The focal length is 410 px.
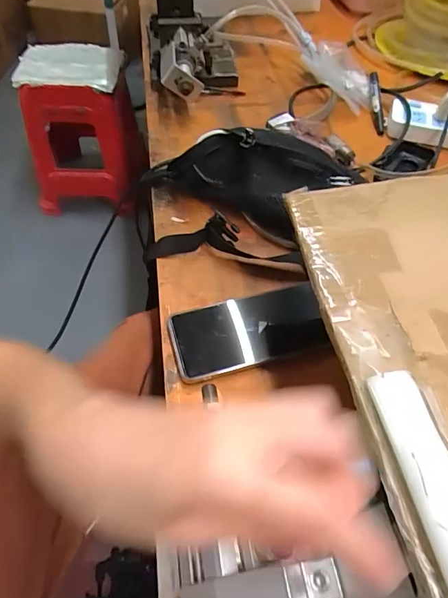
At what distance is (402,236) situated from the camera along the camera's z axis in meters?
0.313

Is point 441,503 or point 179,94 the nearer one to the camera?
point 441,503

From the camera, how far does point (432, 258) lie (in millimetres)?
299

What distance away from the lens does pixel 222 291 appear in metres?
0.452

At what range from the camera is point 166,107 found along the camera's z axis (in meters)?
0.691

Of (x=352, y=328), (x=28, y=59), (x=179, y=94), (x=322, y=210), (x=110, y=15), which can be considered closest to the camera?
(x=352, y=328)

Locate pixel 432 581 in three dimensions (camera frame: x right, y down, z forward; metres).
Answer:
(0.091, 0.123, 0.186)

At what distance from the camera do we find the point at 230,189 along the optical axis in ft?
1.669

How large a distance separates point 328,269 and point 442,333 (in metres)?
0.083

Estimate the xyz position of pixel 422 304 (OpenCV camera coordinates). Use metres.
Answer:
(0.132, 0.003, 0.277)

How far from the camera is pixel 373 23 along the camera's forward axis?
2.962ft

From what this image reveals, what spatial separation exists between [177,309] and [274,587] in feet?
0.906

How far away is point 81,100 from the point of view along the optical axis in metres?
1.301

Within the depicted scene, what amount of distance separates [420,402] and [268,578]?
0.387 feet

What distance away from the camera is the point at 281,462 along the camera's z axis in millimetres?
158

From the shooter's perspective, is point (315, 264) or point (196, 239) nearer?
point (315, 264)

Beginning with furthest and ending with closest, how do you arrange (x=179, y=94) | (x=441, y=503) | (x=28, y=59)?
(x=28, y=59) > (x=179, y=94) > (x=441, y=503)

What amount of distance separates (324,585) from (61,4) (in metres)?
2.858

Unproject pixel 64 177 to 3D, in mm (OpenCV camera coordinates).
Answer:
(-603, -460, 1549)

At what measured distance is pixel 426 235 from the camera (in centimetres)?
31.1

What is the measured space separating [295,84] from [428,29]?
0.256 meters

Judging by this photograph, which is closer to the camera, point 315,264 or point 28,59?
point 315,264

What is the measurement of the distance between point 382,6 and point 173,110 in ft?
1.798
